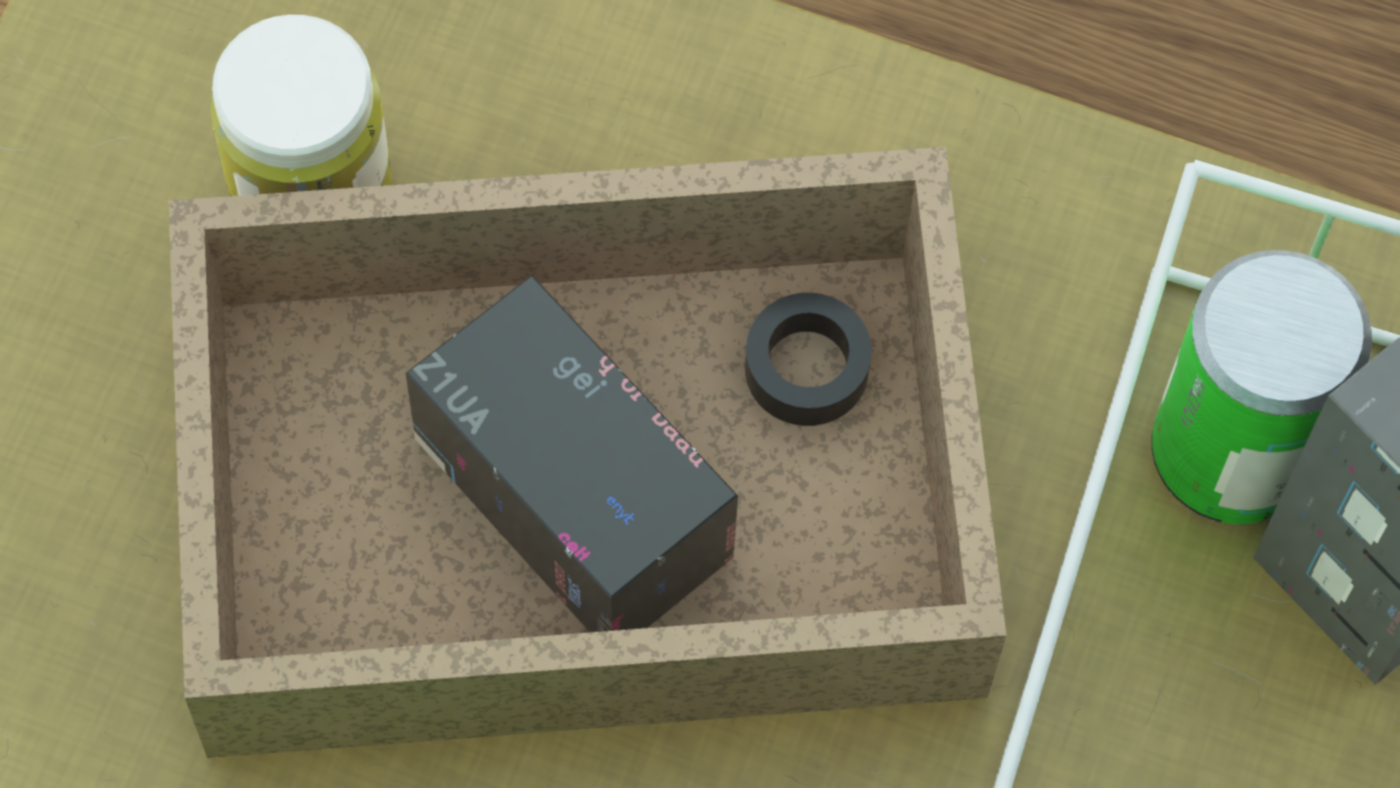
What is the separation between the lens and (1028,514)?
142.1cm

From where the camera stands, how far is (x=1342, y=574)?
1.35m

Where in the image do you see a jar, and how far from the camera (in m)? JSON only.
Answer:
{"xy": [298, 110], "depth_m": 1.378}

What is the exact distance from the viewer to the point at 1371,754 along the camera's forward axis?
1.39m

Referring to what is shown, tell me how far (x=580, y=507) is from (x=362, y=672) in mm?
102

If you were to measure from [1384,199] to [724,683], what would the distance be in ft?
3.24

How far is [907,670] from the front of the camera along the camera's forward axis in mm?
1351

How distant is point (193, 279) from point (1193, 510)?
399mm

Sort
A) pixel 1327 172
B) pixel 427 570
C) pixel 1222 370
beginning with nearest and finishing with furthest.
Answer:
pixel 1222 370
pixel 427 570
pixel 1327 172

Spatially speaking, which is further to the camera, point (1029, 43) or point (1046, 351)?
point (1029, 43)

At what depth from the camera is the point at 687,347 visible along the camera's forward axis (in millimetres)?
1443

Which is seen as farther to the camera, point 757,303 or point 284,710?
point 757,303

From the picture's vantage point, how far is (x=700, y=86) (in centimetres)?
149.1

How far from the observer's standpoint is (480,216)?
1390 mm

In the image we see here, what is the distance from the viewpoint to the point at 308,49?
138.8cm

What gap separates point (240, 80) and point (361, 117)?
49 millimetres

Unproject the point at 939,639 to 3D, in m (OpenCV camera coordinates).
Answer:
(0.088, 0.090, 1.322)

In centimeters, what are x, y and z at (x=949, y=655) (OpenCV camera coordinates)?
(9.2, 9.7, 133.9)
